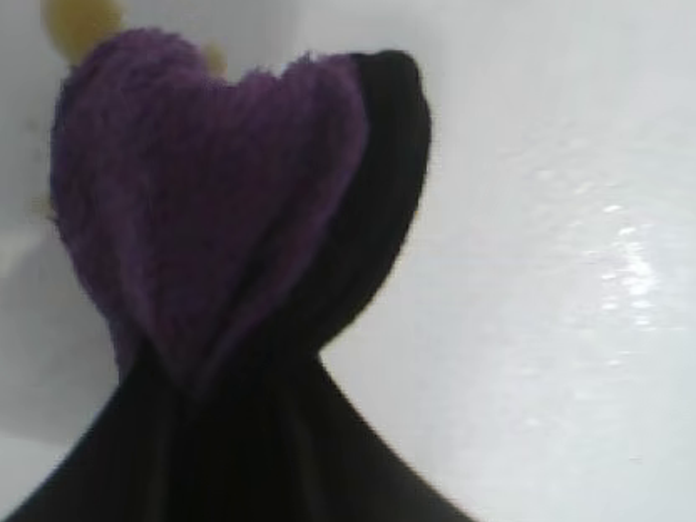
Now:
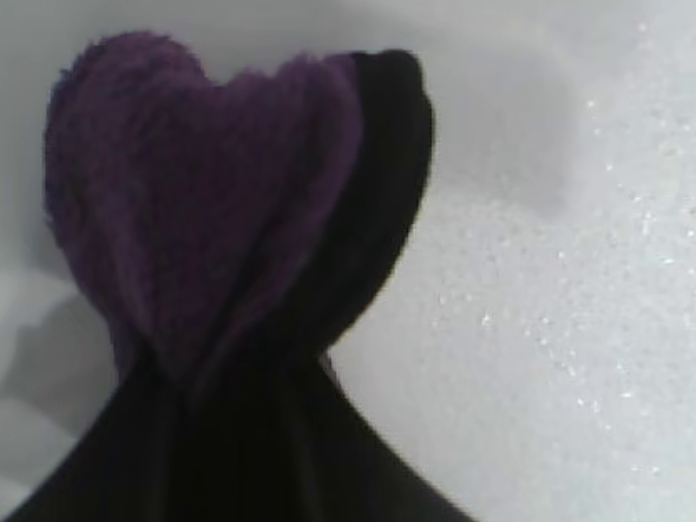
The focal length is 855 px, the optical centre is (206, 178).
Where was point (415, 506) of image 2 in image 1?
on the gripper
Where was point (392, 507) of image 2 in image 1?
on the gripper
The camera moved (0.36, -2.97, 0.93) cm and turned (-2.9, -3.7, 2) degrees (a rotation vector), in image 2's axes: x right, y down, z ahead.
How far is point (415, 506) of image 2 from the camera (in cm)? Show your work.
Match in image 1: it moves with the camera, so can't triangulate
Estimated depth ≈ 7.7 cm
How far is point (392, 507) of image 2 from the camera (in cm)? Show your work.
Match in image 1: it moves with the camera, so can't triangulate
Estimated depth ≈ 7.6 cm
